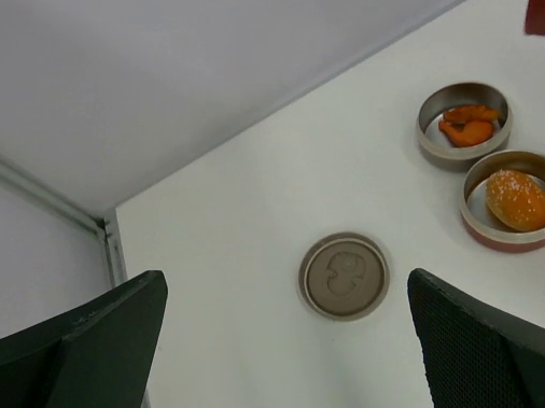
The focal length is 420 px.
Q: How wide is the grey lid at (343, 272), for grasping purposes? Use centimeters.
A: 11.7 cm
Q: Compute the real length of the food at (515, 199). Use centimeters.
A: 7.8 cm
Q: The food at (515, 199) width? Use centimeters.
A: 5.4 cm
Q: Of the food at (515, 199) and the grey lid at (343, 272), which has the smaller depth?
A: the food
